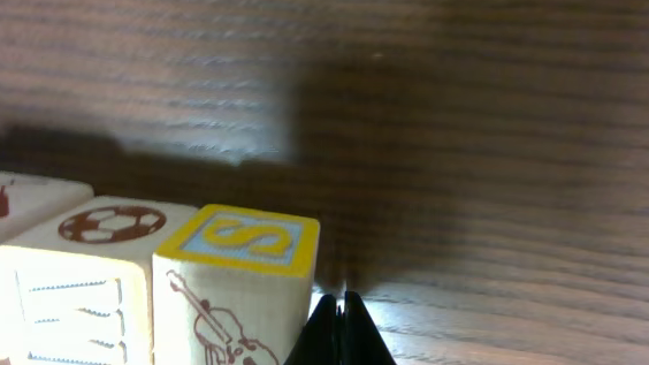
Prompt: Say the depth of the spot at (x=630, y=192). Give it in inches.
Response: It's 3.5 in away.

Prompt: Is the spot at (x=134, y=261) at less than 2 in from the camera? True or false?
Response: False.

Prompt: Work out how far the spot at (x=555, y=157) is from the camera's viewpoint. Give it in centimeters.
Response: I'd say 8.8 cm.

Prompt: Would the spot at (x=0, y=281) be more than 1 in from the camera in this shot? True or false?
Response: True.

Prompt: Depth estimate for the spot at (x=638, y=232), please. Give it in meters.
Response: I'd say 0.091 m.

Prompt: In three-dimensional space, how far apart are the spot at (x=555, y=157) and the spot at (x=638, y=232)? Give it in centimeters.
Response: I'd say 3.0 cm.

